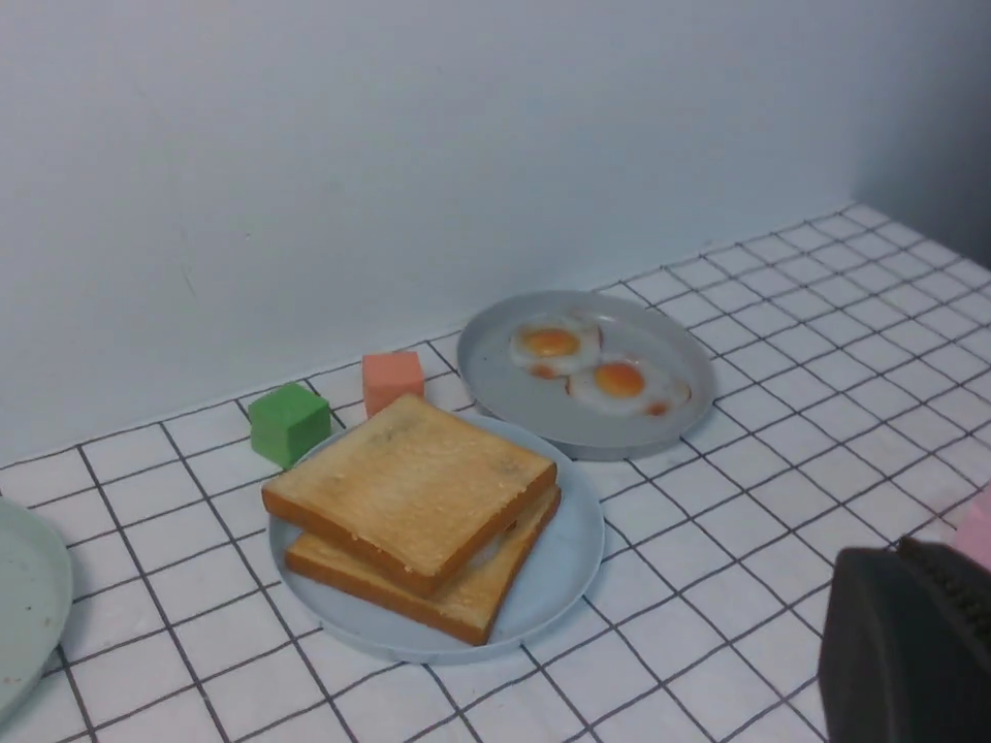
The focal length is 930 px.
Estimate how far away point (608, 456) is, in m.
0.610
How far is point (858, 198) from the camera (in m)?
0.985
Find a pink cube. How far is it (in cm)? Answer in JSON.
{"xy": [390, 369], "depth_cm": 61.0}
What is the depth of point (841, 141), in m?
0.908
